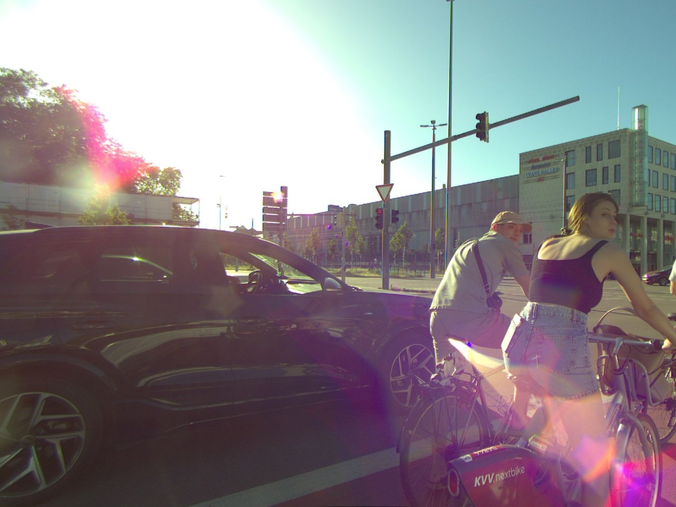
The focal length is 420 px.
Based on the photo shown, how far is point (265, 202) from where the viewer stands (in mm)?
33235

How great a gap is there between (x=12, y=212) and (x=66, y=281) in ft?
156

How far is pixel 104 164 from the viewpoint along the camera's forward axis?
2010 inches

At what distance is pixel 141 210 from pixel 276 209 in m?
20.4

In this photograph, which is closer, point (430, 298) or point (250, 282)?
point (430, 298)

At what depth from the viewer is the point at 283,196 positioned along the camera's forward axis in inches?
1327

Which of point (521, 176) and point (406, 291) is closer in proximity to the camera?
point (406, 291)

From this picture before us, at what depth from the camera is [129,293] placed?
293cm

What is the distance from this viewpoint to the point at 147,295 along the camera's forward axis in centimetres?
297

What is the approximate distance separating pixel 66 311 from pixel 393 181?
1428cm

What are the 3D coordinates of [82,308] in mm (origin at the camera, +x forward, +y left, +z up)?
(2674, 1564, -327)

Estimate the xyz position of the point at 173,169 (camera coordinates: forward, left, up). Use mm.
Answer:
(66028, 25090, 12386)

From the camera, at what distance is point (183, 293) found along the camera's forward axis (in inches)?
121

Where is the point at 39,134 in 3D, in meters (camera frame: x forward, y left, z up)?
(46.47, 31.55, 12.05)

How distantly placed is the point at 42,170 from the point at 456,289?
56.0m

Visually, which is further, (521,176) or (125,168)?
(521,176)

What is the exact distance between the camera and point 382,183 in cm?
1622

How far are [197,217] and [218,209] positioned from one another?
233 inches

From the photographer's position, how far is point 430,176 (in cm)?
4019

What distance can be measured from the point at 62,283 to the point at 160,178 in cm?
6779

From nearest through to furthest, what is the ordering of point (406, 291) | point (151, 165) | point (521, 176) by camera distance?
point (406, 291)
point (151, 165)
point (521, 176)

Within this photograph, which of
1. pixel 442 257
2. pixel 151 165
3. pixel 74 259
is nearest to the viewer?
pixel 442 257

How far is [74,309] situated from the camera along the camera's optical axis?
266 centimetres
